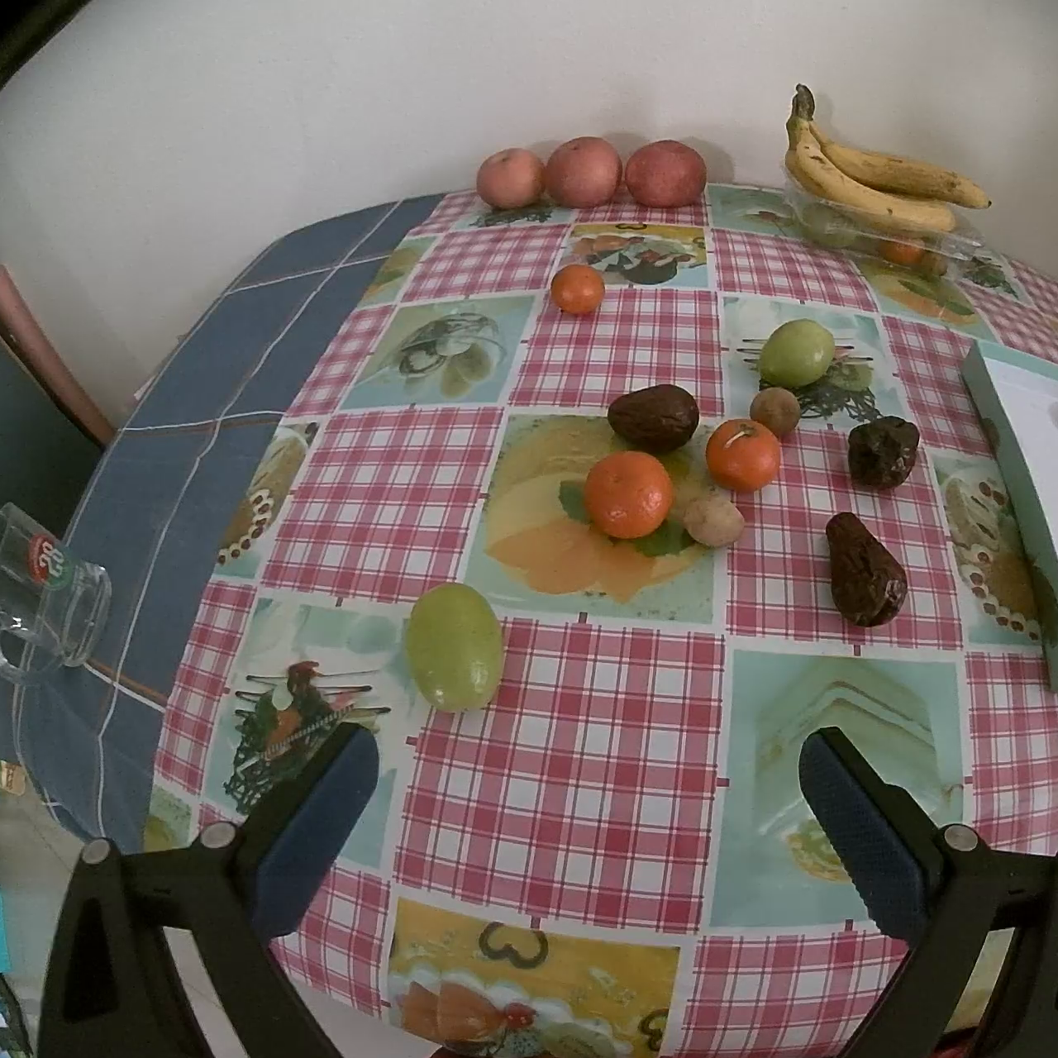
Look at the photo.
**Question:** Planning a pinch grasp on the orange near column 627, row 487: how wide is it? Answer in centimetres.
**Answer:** Around 3.9 cm.

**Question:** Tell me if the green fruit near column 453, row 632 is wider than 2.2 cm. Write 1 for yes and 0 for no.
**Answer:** 1

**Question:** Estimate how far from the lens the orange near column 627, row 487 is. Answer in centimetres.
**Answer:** Around 21.3 cm.

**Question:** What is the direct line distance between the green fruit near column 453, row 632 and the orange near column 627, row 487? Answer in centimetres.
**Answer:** Around 9.4 cm.

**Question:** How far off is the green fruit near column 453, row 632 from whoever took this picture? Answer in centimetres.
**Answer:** Around 18.7 cm.

